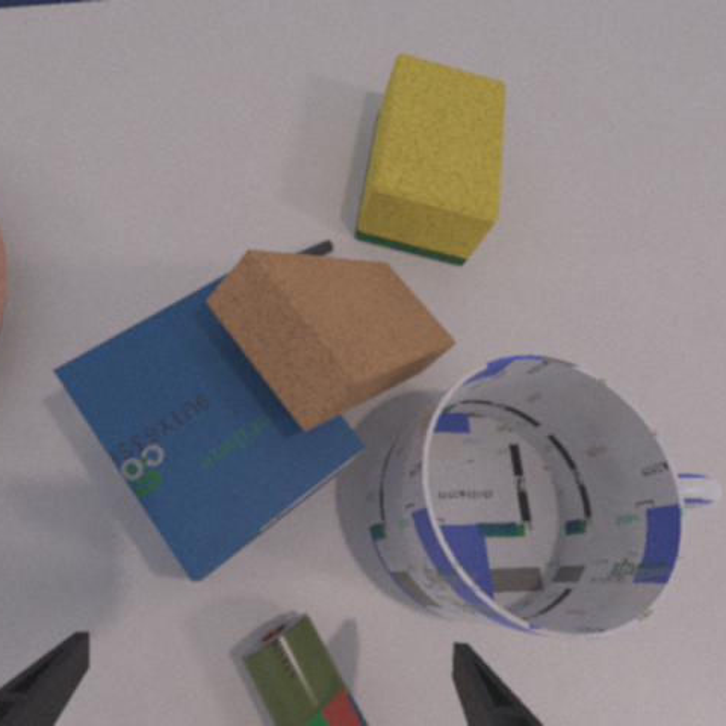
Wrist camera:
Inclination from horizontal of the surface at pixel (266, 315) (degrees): 47°
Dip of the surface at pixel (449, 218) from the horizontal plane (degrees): 89°
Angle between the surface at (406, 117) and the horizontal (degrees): 0°
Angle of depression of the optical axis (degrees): 64°
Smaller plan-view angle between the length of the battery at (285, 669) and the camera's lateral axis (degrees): 57°
